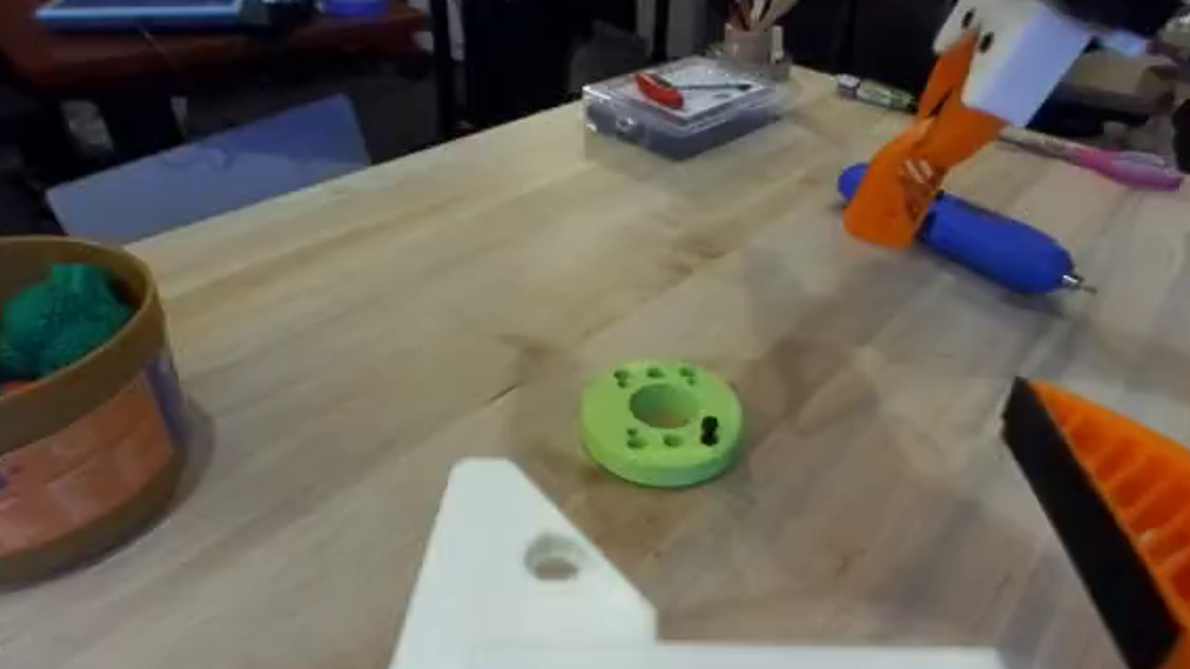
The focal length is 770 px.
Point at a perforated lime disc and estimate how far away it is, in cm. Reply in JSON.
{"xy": [661, 407], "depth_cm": 44.0}
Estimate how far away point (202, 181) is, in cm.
142.9
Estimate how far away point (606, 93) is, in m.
0.768
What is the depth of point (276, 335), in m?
0.478
